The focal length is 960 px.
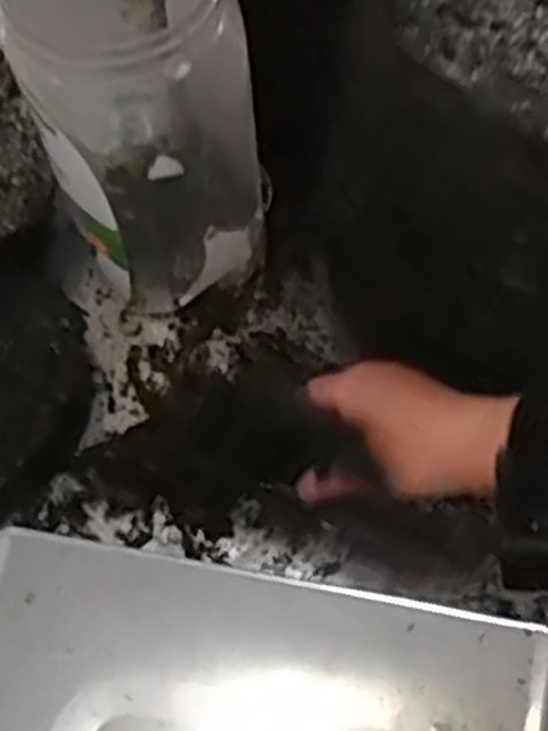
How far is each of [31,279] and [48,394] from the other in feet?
0.295

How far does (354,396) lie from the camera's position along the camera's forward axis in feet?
1.504

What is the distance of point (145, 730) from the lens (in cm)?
35.4

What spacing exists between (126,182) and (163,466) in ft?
0.569

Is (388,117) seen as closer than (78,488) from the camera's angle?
Yes

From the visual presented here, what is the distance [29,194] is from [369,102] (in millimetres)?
281

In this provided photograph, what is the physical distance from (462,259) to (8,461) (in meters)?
0.282

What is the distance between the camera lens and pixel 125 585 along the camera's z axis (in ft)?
1.251

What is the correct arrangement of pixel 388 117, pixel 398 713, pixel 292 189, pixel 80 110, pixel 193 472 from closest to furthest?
pixel 398 713 → pixel 388 117 → pixel 80 110 → pixel 193 472 → pixel 292 189

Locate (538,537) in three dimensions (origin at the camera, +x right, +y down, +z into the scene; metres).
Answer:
(0.123, 0.080, 0.437)

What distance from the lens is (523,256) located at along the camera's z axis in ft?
1.391

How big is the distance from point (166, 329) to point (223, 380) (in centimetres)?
6.2

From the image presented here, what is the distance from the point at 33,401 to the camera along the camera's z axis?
0.574m

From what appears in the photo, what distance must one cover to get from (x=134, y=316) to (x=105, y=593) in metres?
0.296

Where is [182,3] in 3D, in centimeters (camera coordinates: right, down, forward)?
(-5.1, -20.5, 57.8)

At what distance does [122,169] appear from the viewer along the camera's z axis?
20.13 inches

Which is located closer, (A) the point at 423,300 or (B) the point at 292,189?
(A) the point at 423,300

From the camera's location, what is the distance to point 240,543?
58.0 cm

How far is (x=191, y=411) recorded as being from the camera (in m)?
0.603

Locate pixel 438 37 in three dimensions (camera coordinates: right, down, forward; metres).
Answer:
(0.067, -0.132, 0.404)

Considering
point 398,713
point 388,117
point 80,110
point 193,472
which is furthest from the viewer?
point 193,472

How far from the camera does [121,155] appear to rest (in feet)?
1.663

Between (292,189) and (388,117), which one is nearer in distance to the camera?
(388,117)
